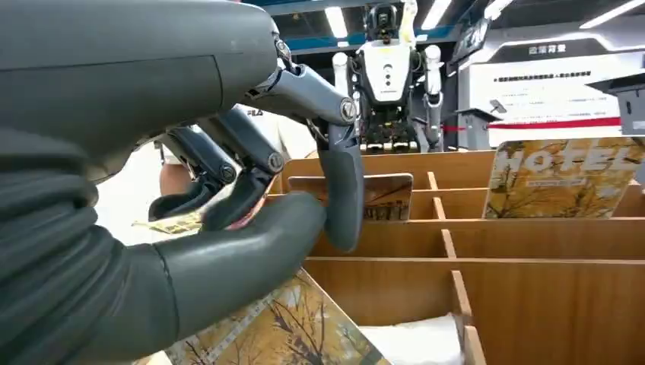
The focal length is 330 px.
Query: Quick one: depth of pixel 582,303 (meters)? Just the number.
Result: 0.117
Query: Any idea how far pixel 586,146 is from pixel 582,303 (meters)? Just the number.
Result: 0.057
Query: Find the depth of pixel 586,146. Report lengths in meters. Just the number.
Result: 0.110
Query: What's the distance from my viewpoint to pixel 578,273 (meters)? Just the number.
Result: 0.115
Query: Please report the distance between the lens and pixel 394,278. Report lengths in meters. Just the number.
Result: 0.129
